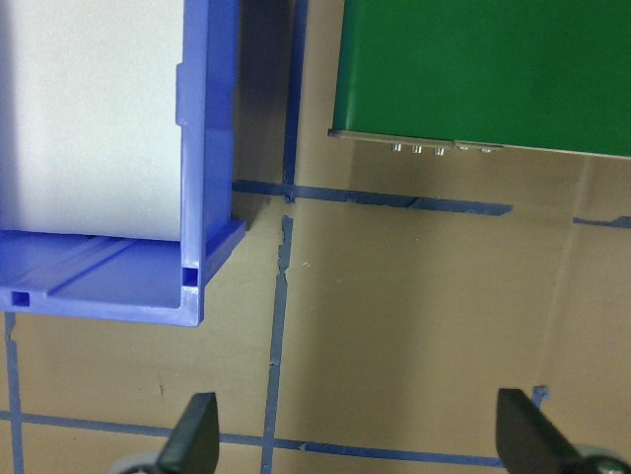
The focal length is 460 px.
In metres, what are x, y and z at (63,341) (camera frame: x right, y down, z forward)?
(-0.230, 0.093, 0.411)

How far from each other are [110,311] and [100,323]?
0.176 m

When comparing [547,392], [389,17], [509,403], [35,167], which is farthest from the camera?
[547,392]

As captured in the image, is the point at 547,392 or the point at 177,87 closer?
the point at 177,87

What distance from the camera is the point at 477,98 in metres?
0.286

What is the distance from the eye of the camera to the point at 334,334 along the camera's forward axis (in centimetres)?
40.0

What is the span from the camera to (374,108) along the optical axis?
28.8 cm

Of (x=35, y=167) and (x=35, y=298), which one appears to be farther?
(x=35, y=167)

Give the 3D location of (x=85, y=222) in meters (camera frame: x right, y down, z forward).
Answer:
(-0.179, -0.011, 0.349)

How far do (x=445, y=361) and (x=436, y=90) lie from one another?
23.6 cm

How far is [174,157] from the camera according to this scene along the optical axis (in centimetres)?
33.9

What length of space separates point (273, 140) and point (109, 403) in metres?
0.286

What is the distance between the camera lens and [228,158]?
0.347 metres

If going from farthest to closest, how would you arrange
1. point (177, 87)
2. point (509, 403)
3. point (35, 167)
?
point (35, 167), point (177, 87), point (509, 403)

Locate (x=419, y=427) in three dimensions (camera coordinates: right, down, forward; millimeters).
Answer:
(92, 173, 418)

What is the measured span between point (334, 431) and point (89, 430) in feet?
0.761

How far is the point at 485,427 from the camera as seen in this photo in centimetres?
41.5

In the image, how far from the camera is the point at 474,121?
0.947 feet

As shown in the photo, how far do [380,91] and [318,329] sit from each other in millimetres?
210

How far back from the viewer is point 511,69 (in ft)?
0.926

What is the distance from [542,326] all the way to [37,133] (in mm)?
432

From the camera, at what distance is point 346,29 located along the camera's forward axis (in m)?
0.284
